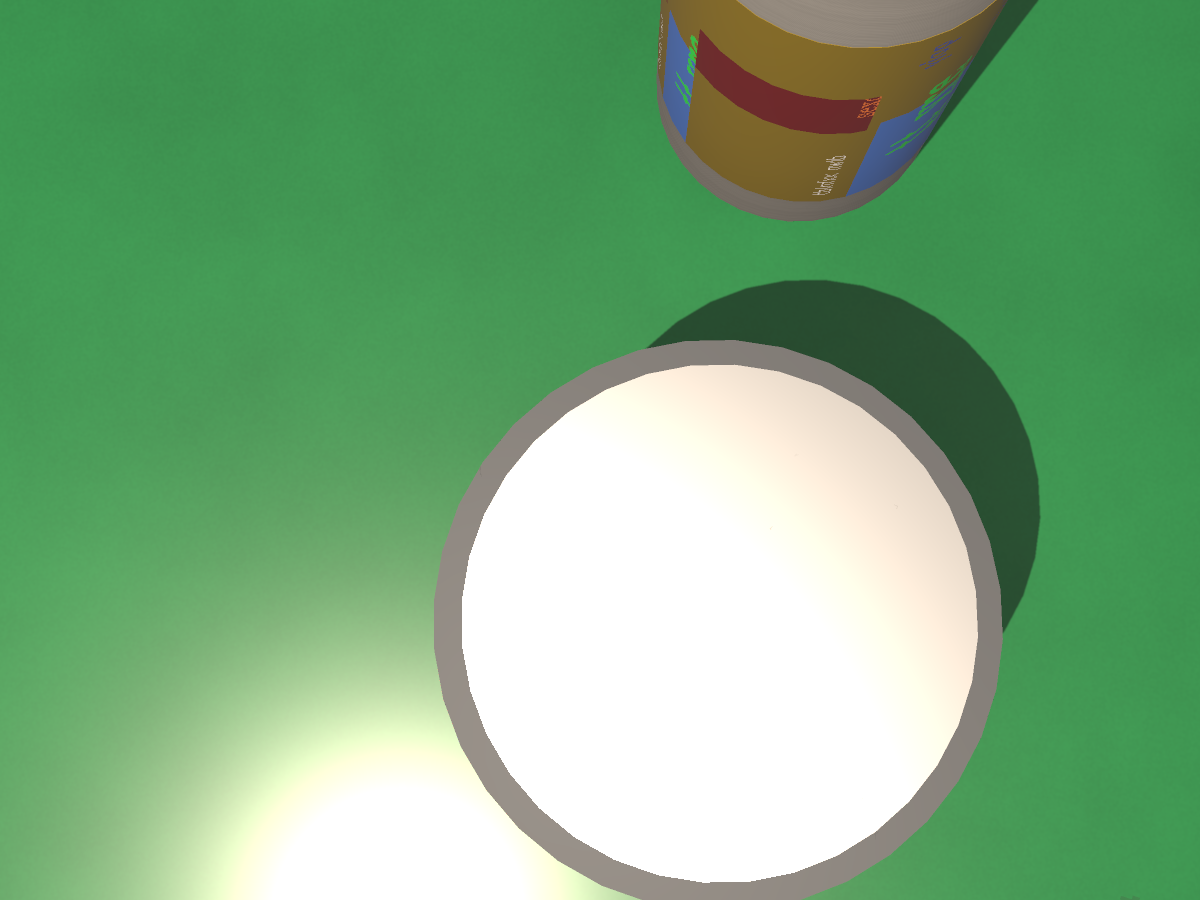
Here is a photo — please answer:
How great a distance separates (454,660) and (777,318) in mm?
137

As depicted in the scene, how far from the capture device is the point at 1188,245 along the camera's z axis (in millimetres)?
346

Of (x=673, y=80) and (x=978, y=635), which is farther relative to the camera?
(x=673, y=80)

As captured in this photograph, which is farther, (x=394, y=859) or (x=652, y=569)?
(x=394, y=859)

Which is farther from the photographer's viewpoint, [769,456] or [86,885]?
[86,885]

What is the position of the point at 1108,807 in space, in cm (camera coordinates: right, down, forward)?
(9.5, 6.7, 33.3)

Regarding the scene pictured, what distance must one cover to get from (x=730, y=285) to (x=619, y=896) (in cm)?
11.8

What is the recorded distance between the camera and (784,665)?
0.228m

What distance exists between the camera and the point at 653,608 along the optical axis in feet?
0.750

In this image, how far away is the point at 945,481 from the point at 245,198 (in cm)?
17.2

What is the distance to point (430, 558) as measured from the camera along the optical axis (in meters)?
0.340

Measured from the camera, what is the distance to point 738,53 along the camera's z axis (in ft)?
0.884

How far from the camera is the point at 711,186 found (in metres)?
0.344

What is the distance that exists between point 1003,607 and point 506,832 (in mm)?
103

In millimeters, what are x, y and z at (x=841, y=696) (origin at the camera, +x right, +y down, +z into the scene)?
(31, 31, 227)

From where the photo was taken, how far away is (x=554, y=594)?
0.229m

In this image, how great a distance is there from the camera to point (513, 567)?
0.229 metres
